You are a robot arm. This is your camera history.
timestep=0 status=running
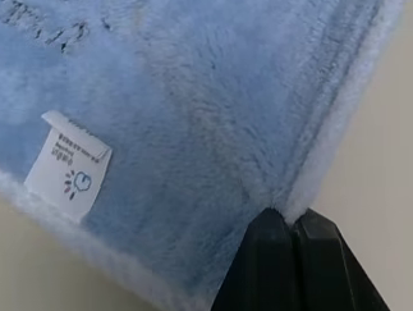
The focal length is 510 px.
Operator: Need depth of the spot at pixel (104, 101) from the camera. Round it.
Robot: 14 centimeters
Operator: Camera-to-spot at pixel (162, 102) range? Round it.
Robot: 13 centimeters
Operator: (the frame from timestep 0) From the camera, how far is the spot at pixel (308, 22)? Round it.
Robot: 13 centimeters
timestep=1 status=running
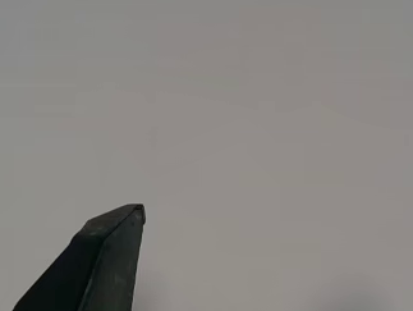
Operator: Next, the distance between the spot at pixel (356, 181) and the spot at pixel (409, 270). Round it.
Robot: 5 centimeters
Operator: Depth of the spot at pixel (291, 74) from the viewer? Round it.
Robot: 28 centimeters
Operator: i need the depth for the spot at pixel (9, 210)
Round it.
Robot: 21 centimeters
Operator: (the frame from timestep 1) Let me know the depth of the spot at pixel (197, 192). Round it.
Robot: 22 centimeters
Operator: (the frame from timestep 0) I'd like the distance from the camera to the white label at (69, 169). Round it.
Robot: 13 centimeters
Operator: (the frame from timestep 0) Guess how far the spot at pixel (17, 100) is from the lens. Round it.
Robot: 14 centimeters
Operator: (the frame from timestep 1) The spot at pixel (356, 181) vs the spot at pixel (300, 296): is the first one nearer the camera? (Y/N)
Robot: N
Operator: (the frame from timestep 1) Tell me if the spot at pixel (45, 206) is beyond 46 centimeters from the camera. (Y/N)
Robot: N
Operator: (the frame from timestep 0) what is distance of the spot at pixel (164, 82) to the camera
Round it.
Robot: 13 centimeters
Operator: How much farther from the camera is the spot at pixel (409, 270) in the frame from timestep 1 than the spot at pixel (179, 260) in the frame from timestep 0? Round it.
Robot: 6 centimeters
